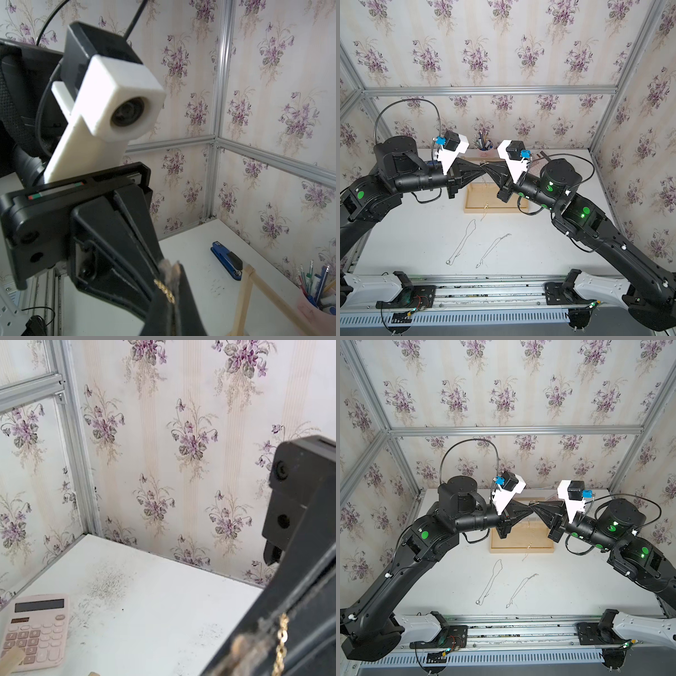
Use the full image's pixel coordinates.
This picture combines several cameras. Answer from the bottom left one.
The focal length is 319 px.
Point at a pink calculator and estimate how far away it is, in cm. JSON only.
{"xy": [36, 632], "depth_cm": 63.9}
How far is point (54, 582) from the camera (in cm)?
77.6
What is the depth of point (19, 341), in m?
0.638
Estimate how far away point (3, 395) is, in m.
0.622
